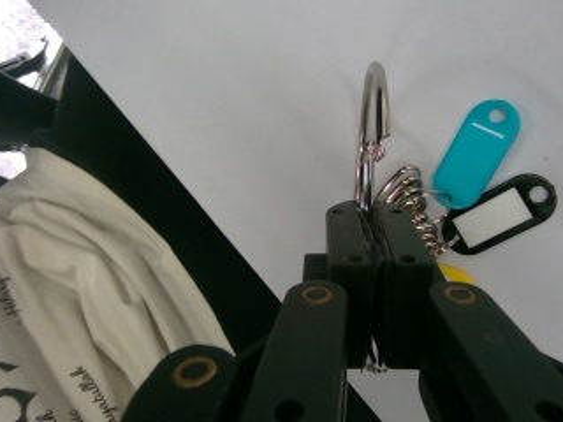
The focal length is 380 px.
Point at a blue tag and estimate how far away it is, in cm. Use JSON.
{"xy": [489, 130], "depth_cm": 15.5}
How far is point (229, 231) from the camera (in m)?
0.215
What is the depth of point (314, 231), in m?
0.197
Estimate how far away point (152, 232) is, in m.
0.319
